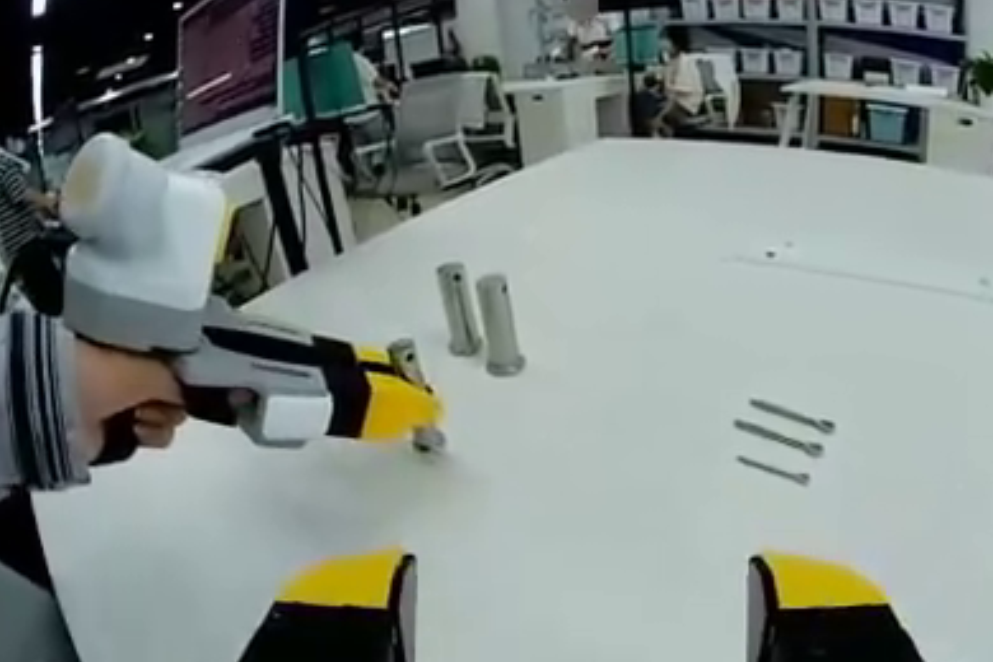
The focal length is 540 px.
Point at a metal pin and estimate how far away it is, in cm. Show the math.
Location: (505, 360)
Opposite edges: (493, 273), (507, 374)
Size in the image = √((507 − 493)² + (374 − 273)²) = 102 px
True size ≈ 6.8 cm
Depth = focal length × true size ÷ size in the image = 540 × 6.8 ÷ 102 = 36.0 cm
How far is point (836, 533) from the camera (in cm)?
20.6
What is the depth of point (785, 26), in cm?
422.6
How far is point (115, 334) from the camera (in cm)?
14.6
